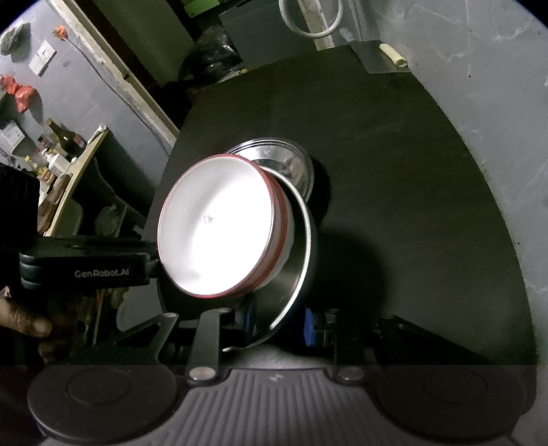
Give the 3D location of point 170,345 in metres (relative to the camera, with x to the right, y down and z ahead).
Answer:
(-0.033, 0.033, 0.068)

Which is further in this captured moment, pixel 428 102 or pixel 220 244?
pixel 428 102

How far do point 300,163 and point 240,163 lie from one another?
0.15m

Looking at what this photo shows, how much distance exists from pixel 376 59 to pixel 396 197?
1.087 ft

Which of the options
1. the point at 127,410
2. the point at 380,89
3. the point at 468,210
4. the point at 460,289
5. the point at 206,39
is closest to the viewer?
the point at 127,410

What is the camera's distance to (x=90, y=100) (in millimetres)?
721

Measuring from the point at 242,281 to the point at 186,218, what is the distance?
2.24 inches

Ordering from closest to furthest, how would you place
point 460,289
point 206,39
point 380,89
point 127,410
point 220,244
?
point 127,410 → point 220,244 → point 460,289 → point 380,89 → point 206,39

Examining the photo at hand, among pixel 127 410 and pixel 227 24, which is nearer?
pixel 127 410

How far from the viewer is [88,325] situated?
80.3 centimetres

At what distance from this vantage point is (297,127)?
34.5cm

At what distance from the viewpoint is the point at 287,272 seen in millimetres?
129

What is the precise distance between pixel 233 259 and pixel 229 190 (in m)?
0.04

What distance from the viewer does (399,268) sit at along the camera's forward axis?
205mm

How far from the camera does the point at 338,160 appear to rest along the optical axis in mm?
288

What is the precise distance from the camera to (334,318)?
9.0cm

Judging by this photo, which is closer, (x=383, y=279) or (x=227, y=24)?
(x=383, y=279)

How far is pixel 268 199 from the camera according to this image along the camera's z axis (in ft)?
0.40

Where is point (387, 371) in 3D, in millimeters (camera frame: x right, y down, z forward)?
(28, 34, 54)

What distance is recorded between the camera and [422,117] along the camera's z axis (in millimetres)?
273

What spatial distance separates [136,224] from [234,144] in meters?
1.14

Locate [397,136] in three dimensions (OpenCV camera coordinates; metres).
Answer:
(0.148, -0.125, 0.274)

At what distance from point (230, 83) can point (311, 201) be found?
0.44 meters
